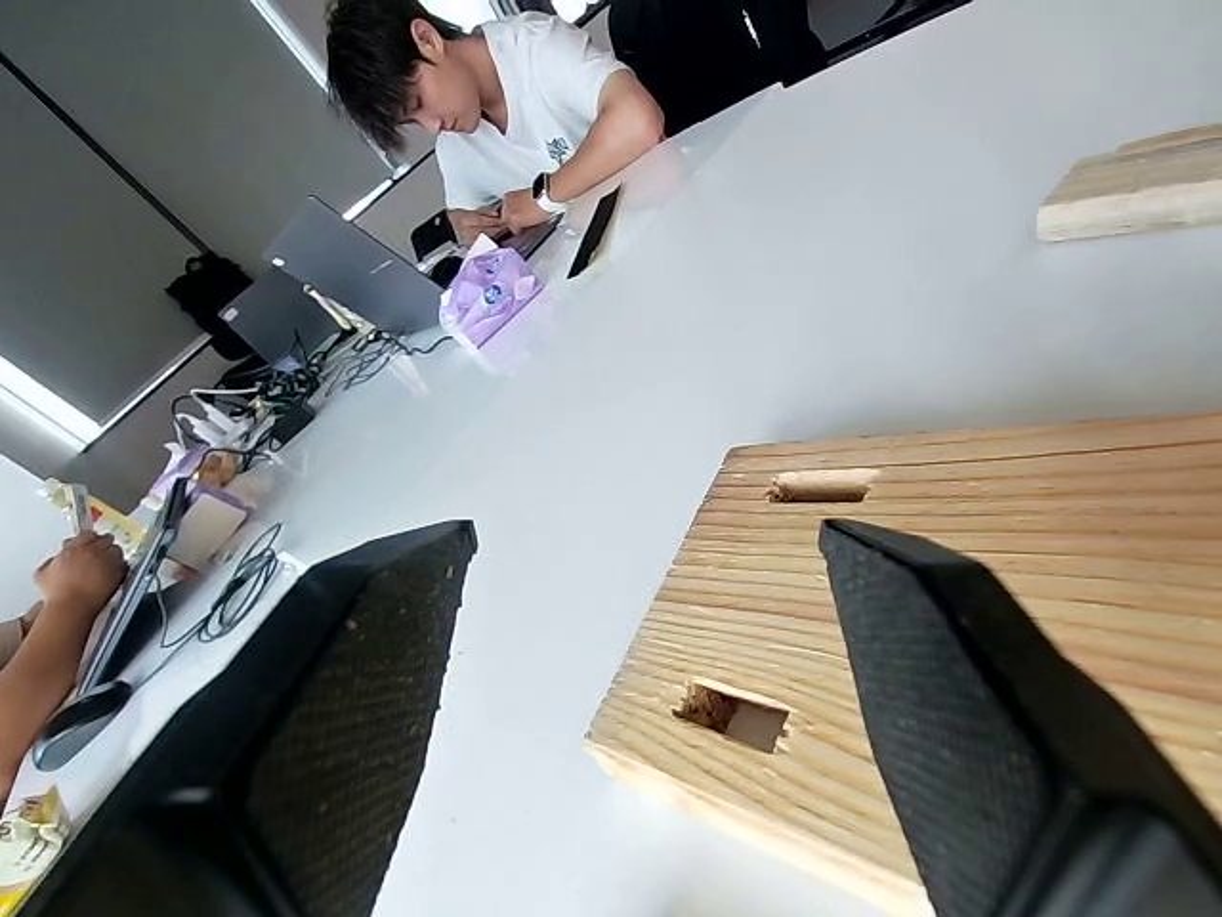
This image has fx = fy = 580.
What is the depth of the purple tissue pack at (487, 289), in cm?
69.0
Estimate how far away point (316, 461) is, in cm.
78.1
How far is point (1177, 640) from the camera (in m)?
0.12
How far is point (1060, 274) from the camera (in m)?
0.25
